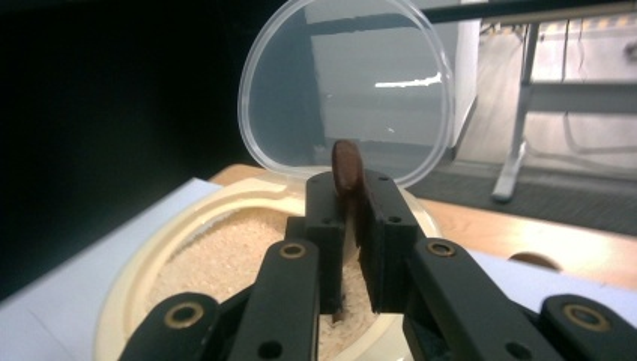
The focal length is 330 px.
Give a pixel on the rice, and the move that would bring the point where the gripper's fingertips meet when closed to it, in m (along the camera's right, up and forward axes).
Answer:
(224, 254), offset (-0.072, -0.044, 0.109)

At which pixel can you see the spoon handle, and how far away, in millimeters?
(346, 164), 94 millimeters

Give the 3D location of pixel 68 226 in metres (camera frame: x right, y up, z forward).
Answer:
(-0.782, -0.145, 1.015)

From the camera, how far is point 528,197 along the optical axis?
1.429 metres

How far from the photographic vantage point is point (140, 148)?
46.48 inches

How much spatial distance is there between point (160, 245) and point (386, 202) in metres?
0.184

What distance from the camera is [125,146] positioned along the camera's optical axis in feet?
3.726

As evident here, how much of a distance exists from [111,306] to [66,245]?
1.090 m

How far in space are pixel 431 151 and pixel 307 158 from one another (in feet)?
0.308

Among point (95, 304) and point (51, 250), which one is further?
point (51, 250)

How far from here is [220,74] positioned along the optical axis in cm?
141.1

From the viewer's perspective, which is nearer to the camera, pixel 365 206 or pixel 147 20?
pixel 365 206

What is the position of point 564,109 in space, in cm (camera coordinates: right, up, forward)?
(110.9, 32.0, 145.9)

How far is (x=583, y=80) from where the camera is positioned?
4.595 ft

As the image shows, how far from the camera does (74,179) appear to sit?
1.017 metres

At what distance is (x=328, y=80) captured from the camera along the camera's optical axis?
226mm

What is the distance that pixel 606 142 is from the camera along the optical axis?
1.633m

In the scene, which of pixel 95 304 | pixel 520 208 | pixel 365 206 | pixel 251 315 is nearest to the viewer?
pixel 251 315

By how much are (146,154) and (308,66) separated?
1.157 metres
